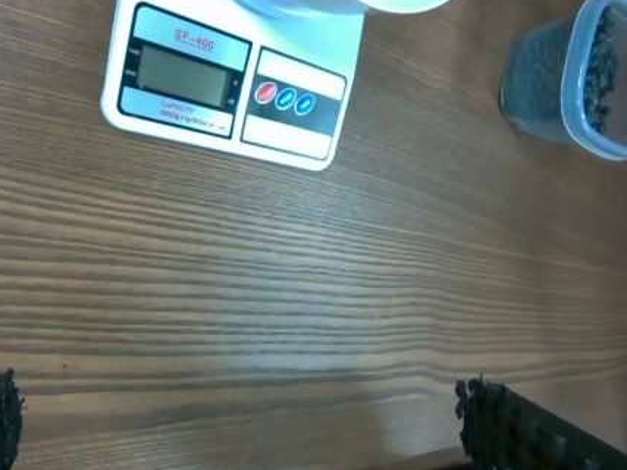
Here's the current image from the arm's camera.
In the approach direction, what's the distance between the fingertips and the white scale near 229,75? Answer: Approx. 205 millimeters
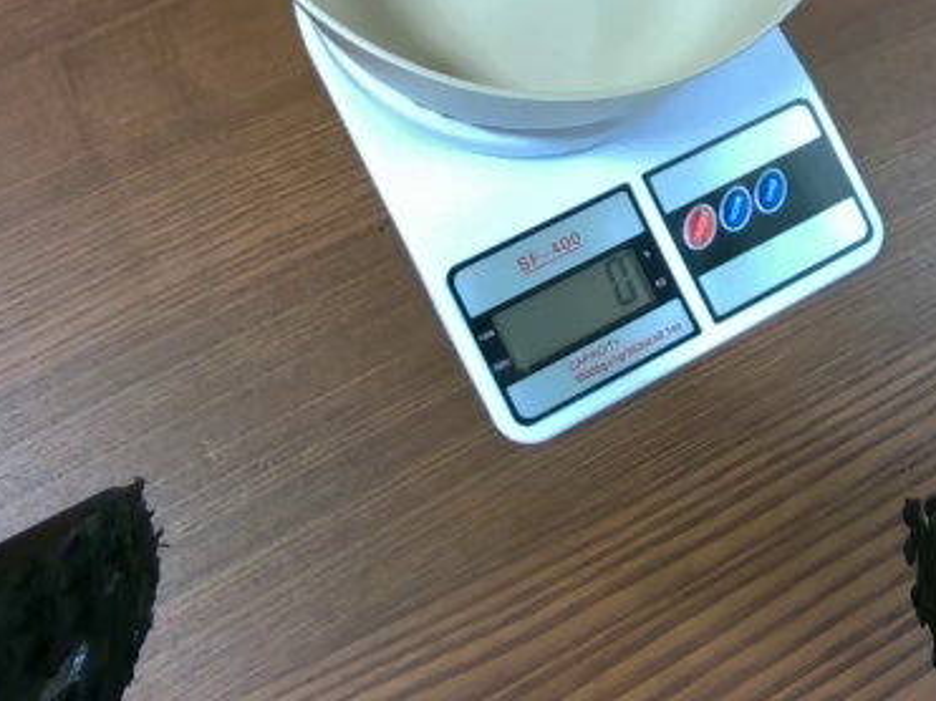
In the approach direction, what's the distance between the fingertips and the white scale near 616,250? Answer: Approx. 170 millimeters
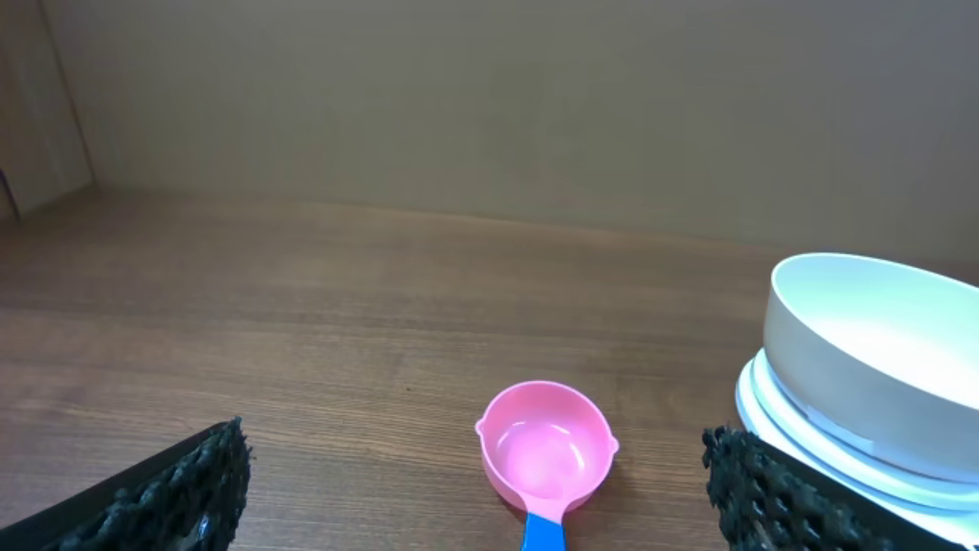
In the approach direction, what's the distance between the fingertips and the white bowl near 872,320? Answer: Approx. 235 millimeters
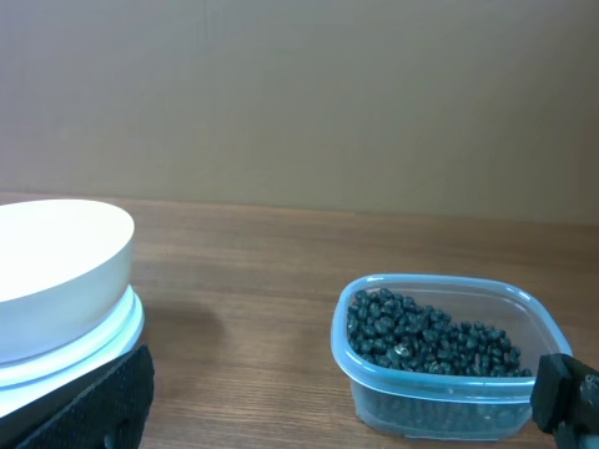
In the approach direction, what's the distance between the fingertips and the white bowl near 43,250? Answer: Approx. 250 millimeters
